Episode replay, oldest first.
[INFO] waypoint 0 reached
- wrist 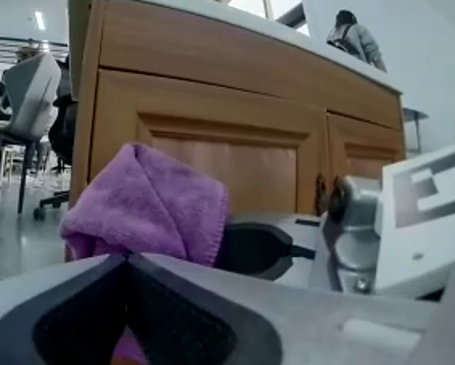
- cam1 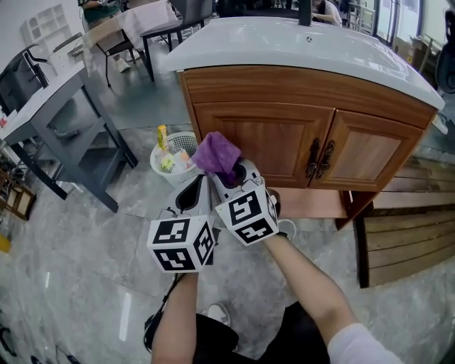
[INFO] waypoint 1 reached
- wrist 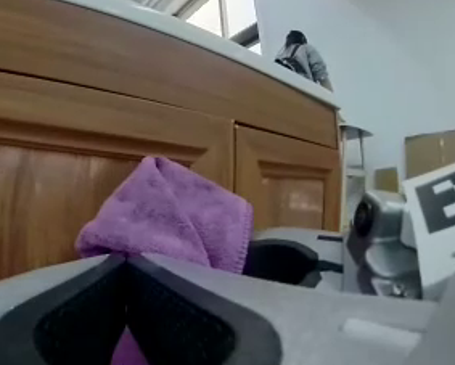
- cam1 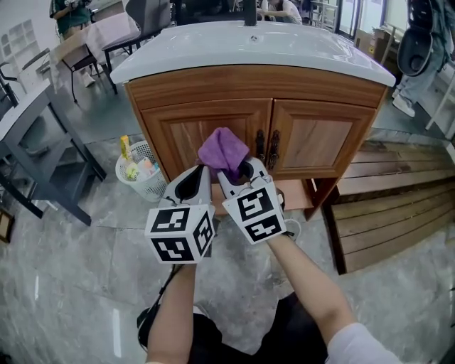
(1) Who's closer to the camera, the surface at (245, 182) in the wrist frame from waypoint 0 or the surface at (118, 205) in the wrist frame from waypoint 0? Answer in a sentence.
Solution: The surface at (245, 182) in the wrist frame from waypoint 0 and the surface at (118, 205) in the wrist frame from waypoint 0 differ in depth, and the closer of them is the surface at (118, 205) in the wrist frame from waypoint 0.
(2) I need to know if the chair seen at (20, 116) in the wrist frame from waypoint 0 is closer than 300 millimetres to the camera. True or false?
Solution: false
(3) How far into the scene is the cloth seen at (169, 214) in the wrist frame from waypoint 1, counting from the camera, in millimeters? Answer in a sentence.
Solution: The scene depth at the cloth seen at (169, 214) in the wrist frame from waypoint 1 is 130 millimetres.
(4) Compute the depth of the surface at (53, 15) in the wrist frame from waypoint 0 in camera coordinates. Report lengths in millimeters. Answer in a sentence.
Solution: Relative to the camera, the surface at (53, 15) in the wrist frame from waypoint 0 sits at a depth of 4129 millimetres.
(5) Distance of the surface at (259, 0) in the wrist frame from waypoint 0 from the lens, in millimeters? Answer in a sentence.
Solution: Along the camera's viewing axis, the surface at (259, 0) in the wrist frame from waypoint 0 is 4058 millimetres out.
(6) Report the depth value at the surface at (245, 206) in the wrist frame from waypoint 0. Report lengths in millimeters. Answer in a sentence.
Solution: The surface at (245, 206) in the wrist frame from waypoint 0 sits 253 millimetres from the camera.
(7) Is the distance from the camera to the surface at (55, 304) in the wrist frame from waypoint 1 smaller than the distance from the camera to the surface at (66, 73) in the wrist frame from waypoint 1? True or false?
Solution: true
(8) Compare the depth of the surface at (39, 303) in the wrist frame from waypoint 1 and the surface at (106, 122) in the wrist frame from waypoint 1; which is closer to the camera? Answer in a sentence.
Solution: In the depth comparison of the surface at (39, 303) in the wrist frame from waypoint 1 and the surface at (106, 122) in the wrist frame from waypoint 1, the closer one is the surface at (39, 303) in the wrist frame from waypoint 1.
